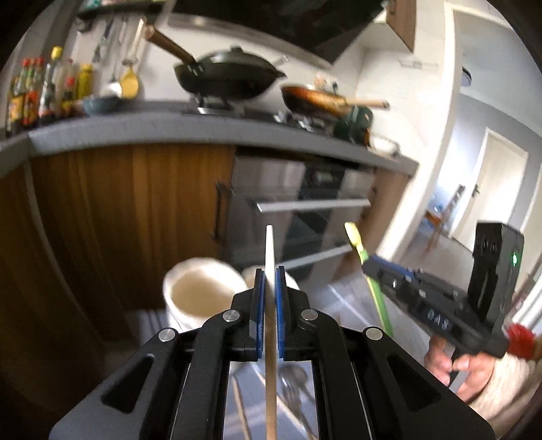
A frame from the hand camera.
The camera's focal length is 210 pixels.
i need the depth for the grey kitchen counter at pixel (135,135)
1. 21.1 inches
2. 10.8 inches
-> 2
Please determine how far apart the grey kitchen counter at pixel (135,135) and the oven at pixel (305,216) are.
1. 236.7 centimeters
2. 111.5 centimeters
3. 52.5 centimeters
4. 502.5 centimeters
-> 3
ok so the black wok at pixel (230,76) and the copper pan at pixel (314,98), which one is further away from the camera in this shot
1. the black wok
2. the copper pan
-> 2
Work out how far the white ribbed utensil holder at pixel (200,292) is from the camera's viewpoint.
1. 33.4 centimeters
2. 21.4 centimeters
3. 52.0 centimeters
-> 2
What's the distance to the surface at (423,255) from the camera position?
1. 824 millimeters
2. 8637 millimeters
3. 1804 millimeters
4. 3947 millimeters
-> 3
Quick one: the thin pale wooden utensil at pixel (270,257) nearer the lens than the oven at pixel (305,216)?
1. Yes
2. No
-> 1
